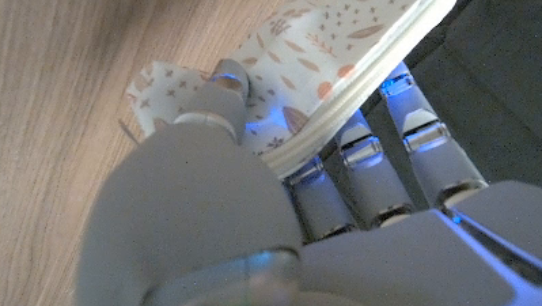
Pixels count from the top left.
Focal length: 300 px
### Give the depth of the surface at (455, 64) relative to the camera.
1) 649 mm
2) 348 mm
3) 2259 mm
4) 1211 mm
1

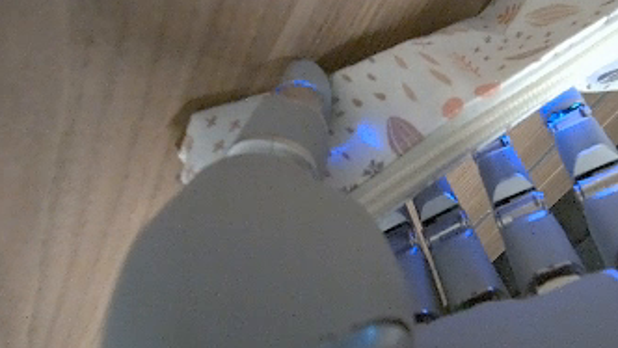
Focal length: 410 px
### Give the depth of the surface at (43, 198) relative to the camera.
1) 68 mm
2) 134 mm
2

